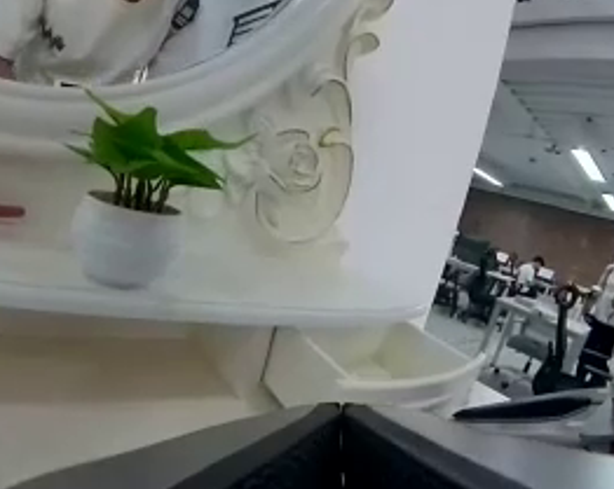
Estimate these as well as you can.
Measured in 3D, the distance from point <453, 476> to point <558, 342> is 2971 millimeters.
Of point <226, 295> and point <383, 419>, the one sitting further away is point <226, 295>.
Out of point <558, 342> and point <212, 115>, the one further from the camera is point <558, 342>.
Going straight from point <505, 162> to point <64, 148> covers 5128 millimeters.
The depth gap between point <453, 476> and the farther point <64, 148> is 160 millimeters.
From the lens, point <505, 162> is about 4324 millimeters away.
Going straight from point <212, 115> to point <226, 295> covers 152 millimeters.
